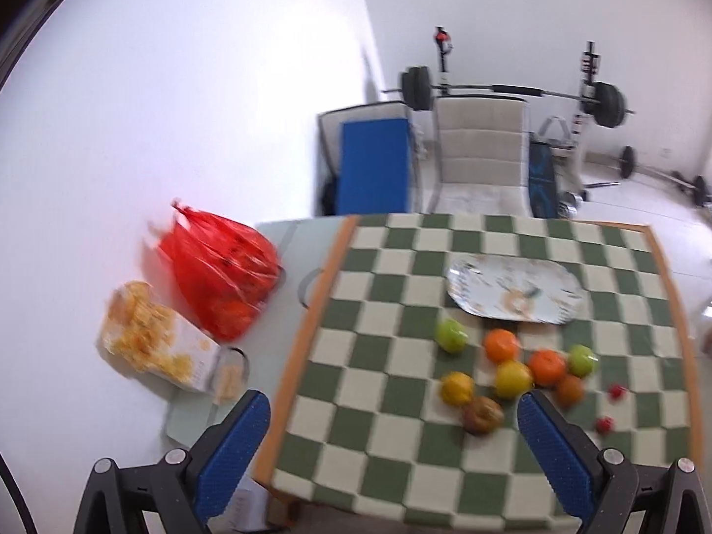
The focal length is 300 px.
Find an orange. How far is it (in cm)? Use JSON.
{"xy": [500, 343], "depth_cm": 51.1}
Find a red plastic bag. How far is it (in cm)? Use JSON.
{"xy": [226, 268], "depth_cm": 56.7}
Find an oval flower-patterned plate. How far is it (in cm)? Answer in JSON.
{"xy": [505, 287], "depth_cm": 59.1}
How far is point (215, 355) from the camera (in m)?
0.576
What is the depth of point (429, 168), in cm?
215.1
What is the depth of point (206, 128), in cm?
57.4
